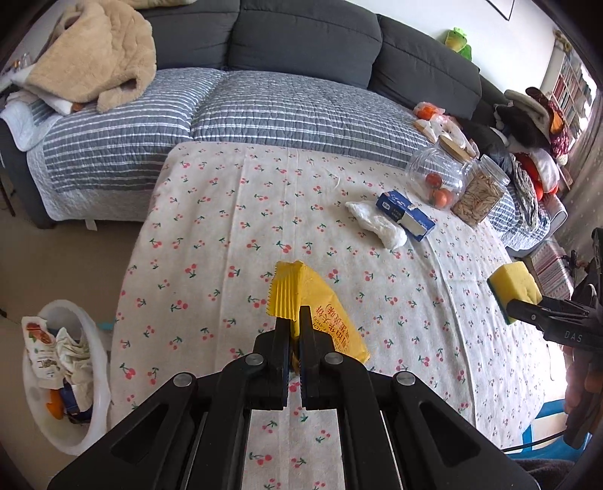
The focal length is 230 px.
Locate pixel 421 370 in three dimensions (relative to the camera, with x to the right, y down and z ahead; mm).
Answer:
(143, 131, 210)

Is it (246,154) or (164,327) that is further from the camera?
(246,154)

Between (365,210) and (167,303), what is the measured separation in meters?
0.282

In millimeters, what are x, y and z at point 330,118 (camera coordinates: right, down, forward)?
(75, -285, 423)

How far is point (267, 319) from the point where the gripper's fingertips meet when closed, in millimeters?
94

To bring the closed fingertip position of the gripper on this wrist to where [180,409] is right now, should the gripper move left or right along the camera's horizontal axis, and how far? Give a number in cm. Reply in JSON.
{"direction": "left", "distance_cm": 3.1}

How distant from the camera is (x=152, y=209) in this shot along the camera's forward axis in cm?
26.6

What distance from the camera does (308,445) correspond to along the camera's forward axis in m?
0.150

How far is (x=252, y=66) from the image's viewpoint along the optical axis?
613 millimetres

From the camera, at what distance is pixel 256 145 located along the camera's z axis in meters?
0.383

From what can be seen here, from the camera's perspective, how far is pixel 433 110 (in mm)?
618

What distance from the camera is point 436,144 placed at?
346 mm

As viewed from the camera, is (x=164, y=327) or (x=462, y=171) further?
(x=462, y=171)

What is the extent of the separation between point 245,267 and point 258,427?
16.1 centimetres

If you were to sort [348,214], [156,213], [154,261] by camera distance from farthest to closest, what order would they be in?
[348,214] → [156,213] → [154,261]

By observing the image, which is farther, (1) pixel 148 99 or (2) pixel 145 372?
(1) pixel 148 99

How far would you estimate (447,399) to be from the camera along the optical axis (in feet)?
0.620

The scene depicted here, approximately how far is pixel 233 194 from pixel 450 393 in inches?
15.14

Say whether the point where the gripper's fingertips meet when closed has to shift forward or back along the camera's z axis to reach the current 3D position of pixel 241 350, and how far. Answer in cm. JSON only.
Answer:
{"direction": "forward", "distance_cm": 6.3}

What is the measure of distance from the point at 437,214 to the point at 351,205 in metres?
0.212

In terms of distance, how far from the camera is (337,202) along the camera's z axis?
34.0 cm

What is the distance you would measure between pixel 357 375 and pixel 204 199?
0.960 ft

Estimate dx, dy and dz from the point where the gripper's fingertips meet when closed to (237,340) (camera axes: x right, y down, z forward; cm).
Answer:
(-5.2, 4.4, 6.7)

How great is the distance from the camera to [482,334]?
248 mm

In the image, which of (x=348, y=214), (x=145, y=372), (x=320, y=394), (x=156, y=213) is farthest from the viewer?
(x=348, y=214)

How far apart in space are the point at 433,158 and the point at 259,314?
391mm

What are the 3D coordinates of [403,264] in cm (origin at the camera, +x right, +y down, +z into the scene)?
(14.9, 1.4, 29.6)
